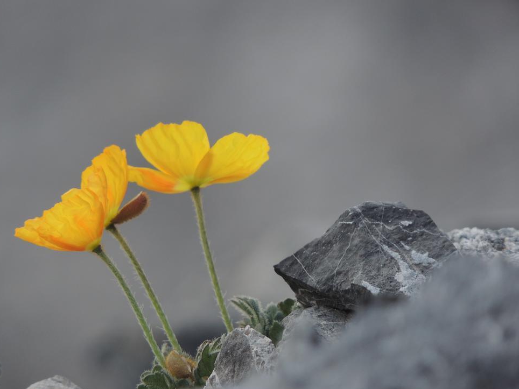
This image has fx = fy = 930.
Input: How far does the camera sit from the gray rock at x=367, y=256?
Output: Close to 24.4 centimeters.
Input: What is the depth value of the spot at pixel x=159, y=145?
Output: Maybe 26.5 centimeters.
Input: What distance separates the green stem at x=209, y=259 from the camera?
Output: Maybe 28.0 centimeters.
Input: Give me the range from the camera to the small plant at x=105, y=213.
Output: Depth: 26.0 centimeters.
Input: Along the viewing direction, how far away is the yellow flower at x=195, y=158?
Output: I'd estimate 26.8 centimeters.
